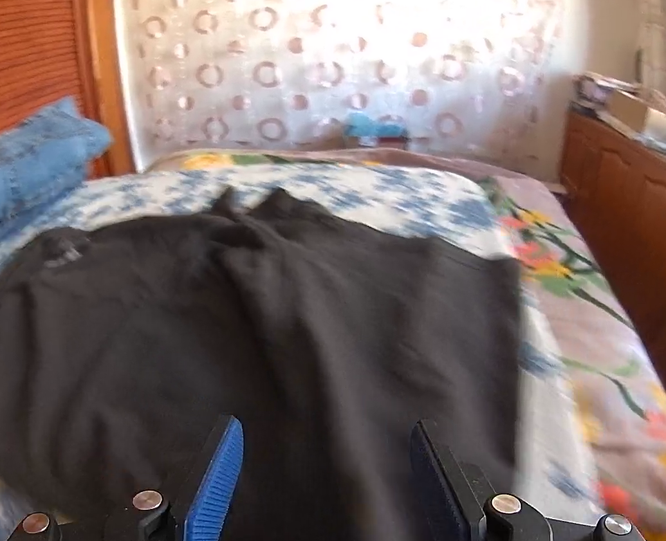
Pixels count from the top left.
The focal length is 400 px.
**I want the one farther from the camera, the spot at [638, 183] or the spot at [150, 62].**
the spot at [150, 62]

**The spot at [228, 64]: more than 1000 millimeters from the lens or not?**
yes

**Estimate depth: the spot at [309, 448]. (in mm)**
134 millimeters

**Report the point-to-point distance between the spot at [131, 494] and the spot at [228, 64]. (in mm)**
2210 millimeters

**Pick the farther one: the spot at [131, 494] or the spot at [133, 444].**
the spot at [133, 444]

**Looking at this photo, what's the depth of the spot at [157, 343], in mm?**
196 millimeters

